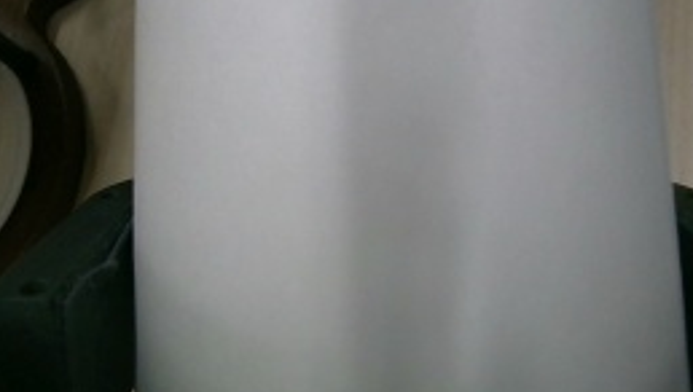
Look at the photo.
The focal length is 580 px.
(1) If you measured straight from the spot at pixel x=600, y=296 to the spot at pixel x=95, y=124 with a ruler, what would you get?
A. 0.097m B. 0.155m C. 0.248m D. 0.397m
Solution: B
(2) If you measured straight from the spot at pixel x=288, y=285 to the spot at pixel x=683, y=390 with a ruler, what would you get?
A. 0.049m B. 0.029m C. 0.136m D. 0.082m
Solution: A
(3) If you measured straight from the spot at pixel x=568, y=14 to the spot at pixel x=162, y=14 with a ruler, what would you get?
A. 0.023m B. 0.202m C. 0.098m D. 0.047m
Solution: D
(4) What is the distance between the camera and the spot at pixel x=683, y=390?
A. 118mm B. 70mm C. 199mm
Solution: B
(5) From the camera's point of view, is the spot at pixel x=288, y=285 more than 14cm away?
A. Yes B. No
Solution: B
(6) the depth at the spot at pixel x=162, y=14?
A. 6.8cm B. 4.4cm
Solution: A
